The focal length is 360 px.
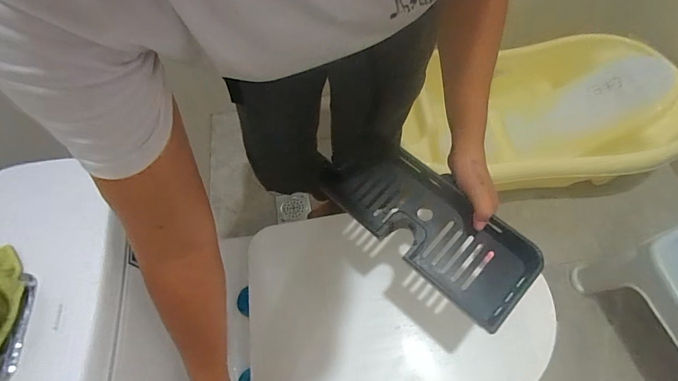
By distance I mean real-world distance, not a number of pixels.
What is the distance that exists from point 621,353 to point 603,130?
2.049 feet

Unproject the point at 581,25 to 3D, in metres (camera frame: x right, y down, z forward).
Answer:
(0.800, -0.545, 1.199)

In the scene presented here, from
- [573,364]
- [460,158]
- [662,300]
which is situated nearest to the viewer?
[460,158]

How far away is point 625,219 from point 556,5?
0.75m

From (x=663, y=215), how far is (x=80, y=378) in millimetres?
1362

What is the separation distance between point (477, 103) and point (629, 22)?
1.02 m

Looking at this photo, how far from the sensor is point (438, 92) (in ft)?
3.33

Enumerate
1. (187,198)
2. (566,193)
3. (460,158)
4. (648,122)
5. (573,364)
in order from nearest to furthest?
(187,198), (460,158), (573,364), (648,122), (566,193)

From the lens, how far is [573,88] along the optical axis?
1.16m

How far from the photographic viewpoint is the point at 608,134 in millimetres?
1088

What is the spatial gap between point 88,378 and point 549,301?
59.8 cm

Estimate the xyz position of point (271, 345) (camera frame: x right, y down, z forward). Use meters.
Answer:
(-0.109, 0.251, 0.588)

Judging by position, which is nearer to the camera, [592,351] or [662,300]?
[662,300]

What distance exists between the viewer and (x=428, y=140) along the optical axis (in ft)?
3.39

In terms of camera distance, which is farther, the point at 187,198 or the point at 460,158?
the point at 460,158

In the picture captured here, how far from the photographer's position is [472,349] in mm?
548

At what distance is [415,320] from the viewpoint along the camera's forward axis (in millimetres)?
575

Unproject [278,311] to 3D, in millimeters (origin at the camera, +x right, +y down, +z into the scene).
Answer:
(-103, 207, 620)

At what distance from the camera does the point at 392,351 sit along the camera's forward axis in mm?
569

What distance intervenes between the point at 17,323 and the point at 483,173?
0.51 m

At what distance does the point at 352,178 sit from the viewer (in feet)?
1.68

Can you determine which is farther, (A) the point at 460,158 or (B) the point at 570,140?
(B) the point at 570,140

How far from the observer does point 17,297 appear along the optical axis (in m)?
0.35
